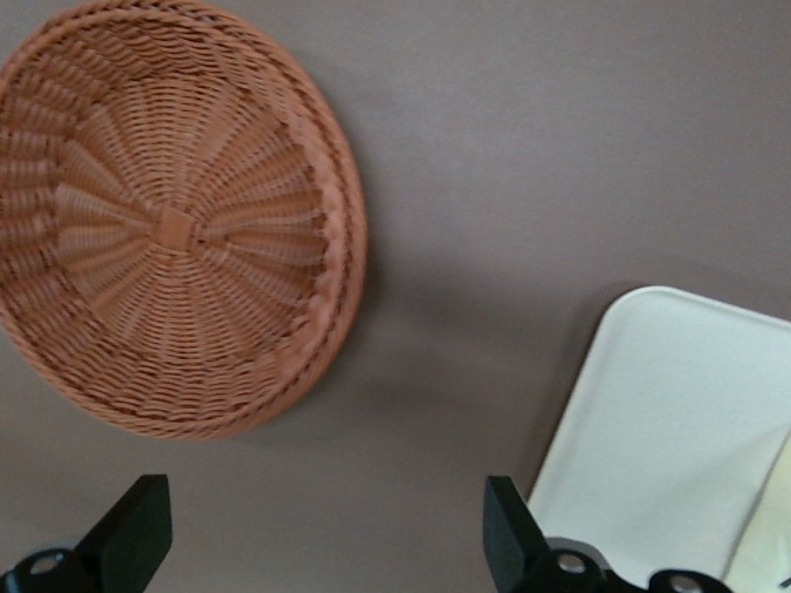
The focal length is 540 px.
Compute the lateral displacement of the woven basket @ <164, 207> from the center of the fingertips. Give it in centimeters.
14 to the left
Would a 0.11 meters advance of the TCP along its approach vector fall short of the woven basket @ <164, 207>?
yes
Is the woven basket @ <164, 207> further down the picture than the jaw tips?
no
